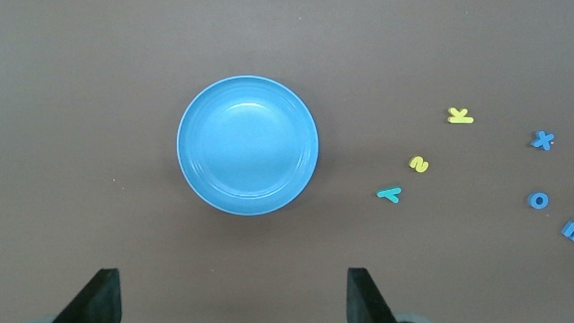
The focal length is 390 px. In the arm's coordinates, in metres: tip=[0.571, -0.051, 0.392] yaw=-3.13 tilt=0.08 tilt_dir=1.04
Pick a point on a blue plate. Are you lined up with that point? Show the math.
Blue plate: pixel (246, 136)
Where the gripper would land: (262, 133)
Error right in the picture ~ -0.024 m
Error up in the picture ~ -0.005 m
Picture right, in the arm's axes = (cos(yaw), sin(yaw)) = (cos(-3.13), sin(-3.13)) = (-1.000, -0.012)
Picture up, in the arm's axes = (-sin(yaw), cos(yaw)) = (0.012, -1.000)
Move = error right * picture right + error up * picture up = -0.024 * (-1.000, -0.012) + (-0.005) * (0.012, -1.000) = (0.024, 0.005) m
Goal = tip + move = (0.571, -0.051) + (0.024, 0.005) = (0.595, -0.046) m
Distance to move = sqrt(0.024**2 + 0.005**2) = 0.025 m
Lined up (within 0.02 m)? 0.025 >= 0.02, so no
